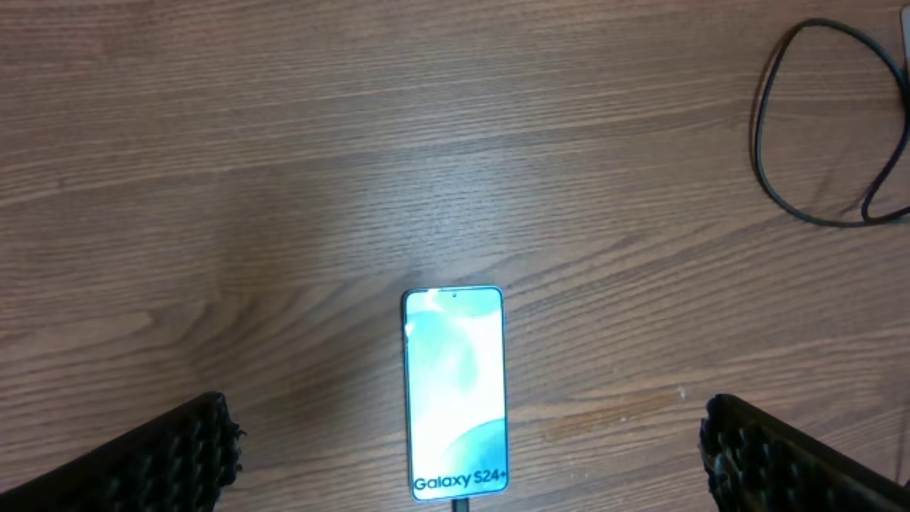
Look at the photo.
the phone at x=452, y=320 forward distance from tips along the gripper's axis (millimetres): 216
